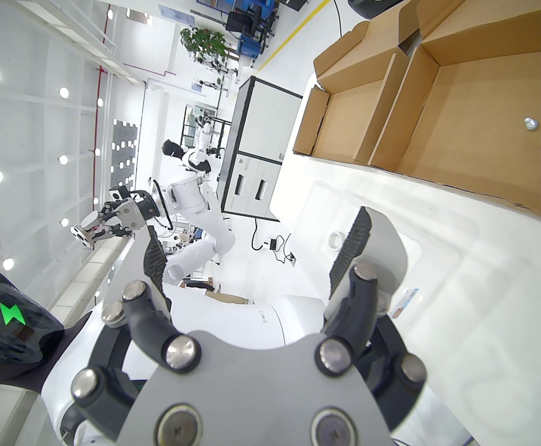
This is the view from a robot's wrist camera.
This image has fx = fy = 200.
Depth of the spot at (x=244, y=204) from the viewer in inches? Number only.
47
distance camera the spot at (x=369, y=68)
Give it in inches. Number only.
17
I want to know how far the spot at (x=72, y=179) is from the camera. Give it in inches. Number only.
180
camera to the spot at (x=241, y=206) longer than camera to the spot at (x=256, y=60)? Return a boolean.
False
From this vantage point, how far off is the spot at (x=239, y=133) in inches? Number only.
41
